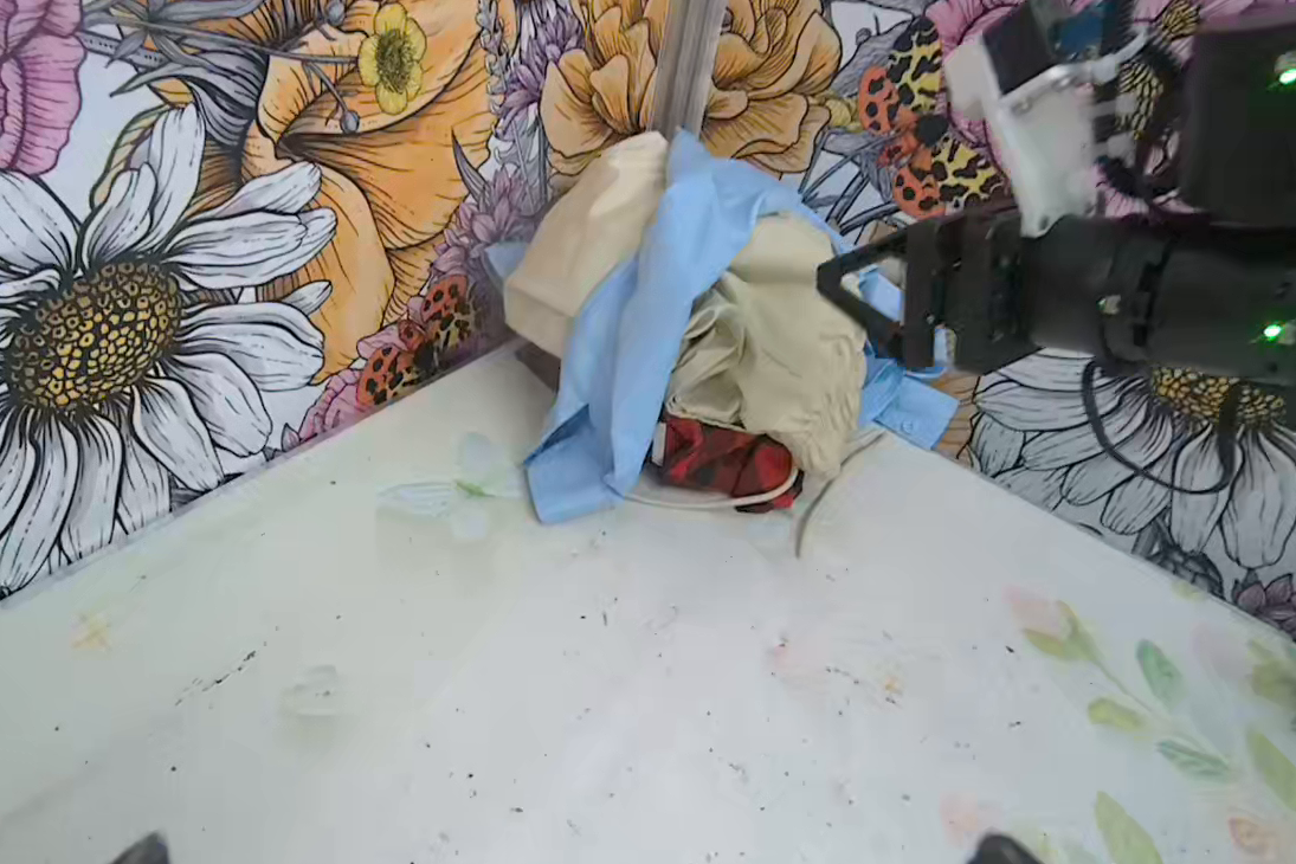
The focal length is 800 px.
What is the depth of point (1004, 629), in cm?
55.8
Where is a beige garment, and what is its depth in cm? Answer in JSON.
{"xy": [592, 227], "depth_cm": 57.5}
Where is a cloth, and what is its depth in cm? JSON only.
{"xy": [710, 458], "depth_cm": 59.8}
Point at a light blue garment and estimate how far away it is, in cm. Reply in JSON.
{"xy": [623, 346], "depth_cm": 54.1}
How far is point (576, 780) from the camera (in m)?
0.44
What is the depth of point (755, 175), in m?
0.60
